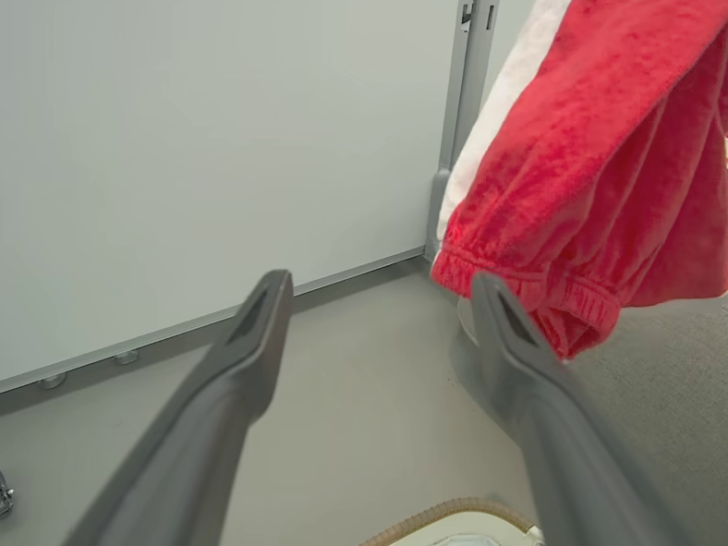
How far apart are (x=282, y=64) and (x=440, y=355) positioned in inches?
18.32

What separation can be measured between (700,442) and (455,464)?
266mm

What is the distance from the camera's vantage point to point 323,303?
2.591ft

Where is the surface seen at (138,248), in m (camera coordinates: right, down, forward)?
(-0.291, -0.032, 0.587)

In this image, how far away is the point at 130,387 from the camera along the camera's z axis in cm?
62.4

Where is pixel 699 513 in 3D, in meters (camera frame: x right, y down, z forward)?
(0.295, 0.212, 0.392)

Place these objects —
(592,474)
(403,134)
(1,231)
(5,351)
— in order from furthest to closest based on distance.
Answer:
(403,134) > (5,351) > (1,231) > (592,474)

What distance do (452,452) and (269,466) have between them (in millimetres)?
224

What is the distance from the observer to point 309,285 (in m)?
0.787

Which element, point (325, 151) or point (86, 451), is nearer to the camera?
point (86, 451)

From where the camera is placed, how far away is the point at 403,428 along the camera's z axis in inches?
23.62

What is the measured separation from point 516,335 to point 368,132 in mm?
629

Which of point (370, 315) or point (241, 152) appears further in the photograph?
point (370, 315)

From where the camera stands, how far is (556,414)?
0.076m

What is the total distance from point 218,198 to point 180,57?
0.585 ft

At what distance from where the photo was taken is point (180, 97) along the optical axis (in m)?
0.517

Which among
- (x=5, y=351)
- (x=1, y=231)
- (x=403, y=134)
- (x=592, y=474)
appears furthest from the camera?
(x=403, y=134)

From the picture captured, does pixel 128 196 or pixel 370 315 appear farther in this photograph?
pixel 370 315

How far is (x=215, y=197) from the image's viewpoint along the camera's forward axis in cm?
60.7

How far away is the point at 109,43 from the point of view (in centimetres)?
45.3

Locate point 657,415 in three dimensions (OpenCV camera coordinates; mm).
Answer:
(264, 128, 407)

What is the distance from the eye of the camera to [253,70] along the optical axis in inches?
21.42

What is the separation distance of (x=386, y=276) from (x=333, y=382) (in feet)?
0.882
